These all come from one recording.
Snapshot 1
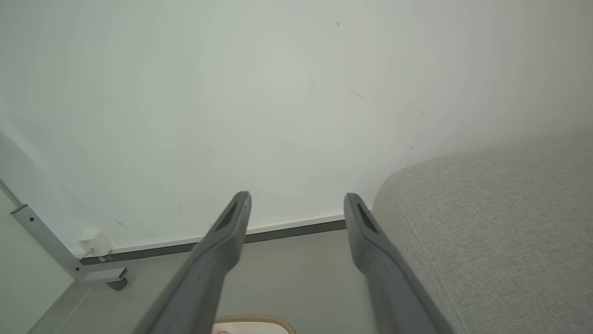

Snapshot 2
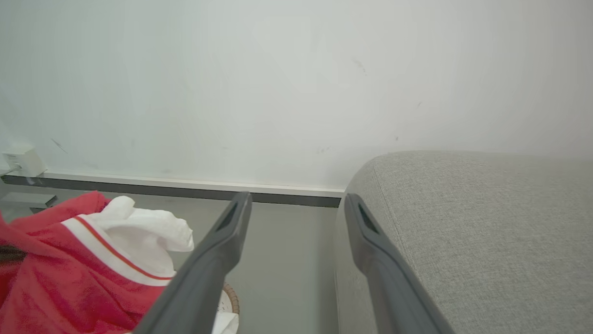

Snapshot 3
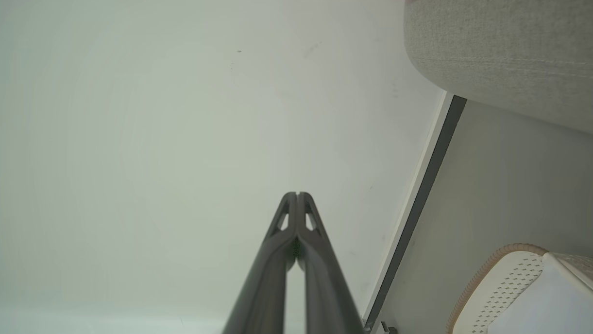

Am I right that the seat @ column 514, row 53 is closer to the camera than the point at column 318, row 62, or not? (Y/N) Y.
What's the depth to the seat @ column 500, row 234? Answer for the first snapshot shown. About 0.241 metres.
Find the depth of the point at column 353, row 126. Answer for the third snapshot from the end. About 0.651 metres.
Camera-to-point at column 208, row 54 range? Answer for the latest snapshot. About 0.566 metres.
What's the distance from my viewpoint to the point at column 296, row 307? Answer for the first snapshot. About 0.598 metres.
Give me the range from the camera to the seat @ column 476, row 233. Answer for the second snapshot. About 0.231 metres.
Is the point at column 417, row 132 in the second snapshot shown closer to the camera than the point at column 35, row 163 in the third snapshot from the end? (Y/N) Y.
